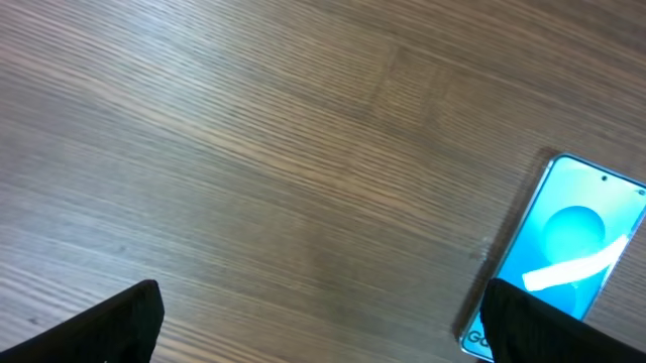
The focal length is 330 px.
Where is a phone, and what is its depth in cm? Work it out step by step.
Position in the image: (583, 212)
Edge pixels: (525, 209), (620, 256)
Apparent span = sqrt((620 - 525)**2 + (256 - 209)**2) = 106 px
Actual span ~ 7.3 cm
Distance = focal length * actual span / apparent span = 330 * 7.3 / 106 = 22.7 cm
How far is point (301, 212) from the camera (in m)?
0.213
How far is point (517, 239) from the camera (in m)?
0.214
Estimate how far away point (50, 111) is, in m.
0.201
